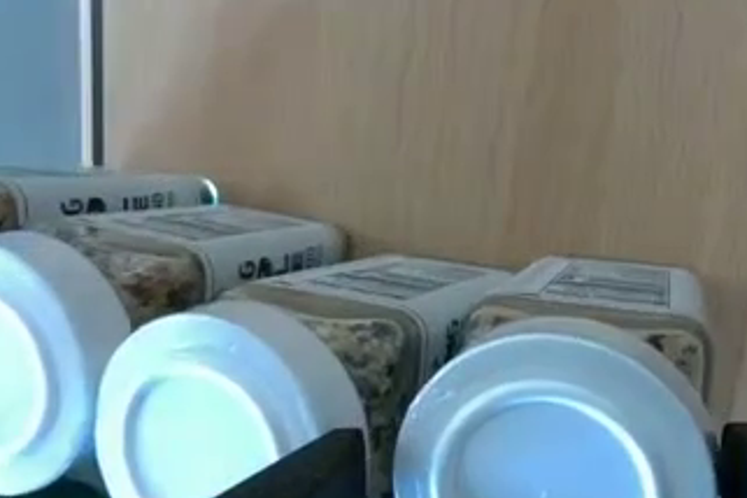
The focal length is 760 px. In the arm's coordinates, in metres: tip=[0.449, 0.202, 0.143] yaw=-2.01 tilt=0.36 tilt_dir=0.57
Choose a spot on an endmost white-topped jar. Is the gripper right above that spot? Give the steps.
Endmost white-topped jar: at (550, 480)
Going straight down, the gripper lands at: (540, 456)
Offset right in the picture ≈ 0.004 m
Offset up in the picture ≈ 0.002 m
Picture right, in the arm's axes = (cos(yaw), sin(yaw)) = (cos(-2.01), sin(-2.01)) = (-0.425, -0.905)
Picture up, in the arm's axes = (-sin(yaw), cos(yaw)) = (0.905, -0.425)
Move = offset right × picture right + offset up × picture up = 0.004 × (-0.425, -0.905) + 0.002 × (0.905, -0.425) = (0.000, -0.004) m
Goal = tip + move = (0.449, 0.202) + (0.000, -0.004) = (0.449, 0.198) m
Length of the move = √(0.000² + (-0.004)²) = 0.004 m
Lined up (within 0.02 m)? 0.004 < 0.02, so yes
